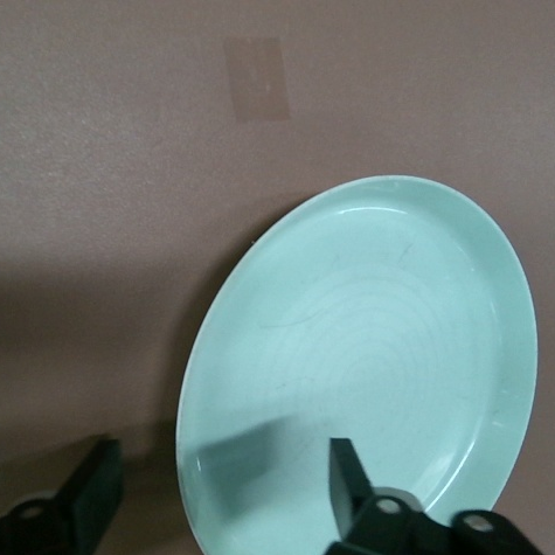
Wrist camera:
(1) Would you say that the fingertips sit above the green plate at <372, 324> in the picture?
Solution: No
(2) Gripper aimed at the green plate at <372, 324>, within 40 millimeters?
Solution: No
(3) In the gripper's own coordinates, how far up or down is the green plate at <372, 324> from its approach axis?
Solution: Up 43 millimeters
